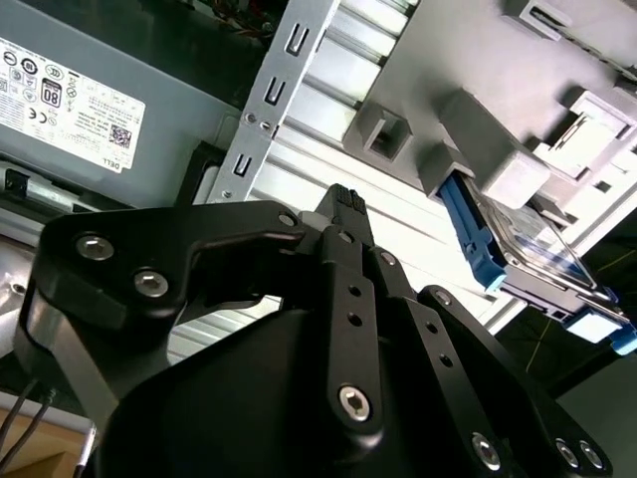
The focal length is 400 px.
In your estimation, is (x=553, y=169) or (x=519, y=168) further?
(x=553, y=169)

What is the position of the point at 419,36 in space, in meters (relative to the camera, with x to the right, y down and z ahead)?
(0.078, -0.154, 0.300)

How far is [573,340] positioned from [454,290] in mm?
1495

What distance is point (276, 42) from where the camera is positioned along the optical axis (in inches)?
6.03

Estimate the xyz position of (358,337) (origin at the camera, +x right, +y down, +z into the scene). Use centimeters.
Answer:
(0.8, 2.0, 8.0)

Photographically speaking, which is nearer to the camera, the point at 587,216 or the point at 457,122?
the point at 457,122

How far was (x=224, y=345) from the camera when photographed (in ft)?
0.243

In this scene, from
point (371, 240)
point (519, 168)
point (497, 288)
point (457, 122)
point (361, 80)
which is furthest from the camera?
point (361, 80)

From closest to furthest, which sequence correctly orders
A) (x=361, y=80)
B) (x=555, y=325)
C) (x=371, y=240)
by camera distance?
(x=371, y=240) → (x=361, y=80) → (x=555, y=325)

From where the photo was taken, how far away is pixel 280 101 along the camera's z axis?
16.6 cm

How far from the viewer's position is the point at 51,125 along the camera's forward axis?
0.633 feet

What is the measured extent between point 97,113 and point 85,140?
0.017 meters

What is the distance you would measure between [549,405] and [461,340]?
0.025m

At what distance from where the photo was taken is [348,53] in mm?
313

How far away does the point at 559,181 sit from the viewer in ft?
1.159

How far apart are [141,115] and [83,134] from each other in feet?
0.112

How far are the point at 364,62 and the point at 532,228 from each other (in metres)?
0.184

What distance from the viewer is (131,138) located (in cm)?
19.5

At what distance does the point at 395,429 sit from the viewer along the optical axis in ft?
0.236

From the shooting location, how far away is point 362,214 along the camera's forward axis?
6.03 inches

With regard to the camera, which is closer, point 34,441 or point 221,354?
point 221,354

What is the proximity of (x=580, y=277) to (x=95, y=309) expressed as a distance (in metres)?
0.289

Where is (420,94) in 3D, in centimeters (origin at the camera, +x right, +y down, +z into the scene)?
(8.5, -11.8, 32.3)
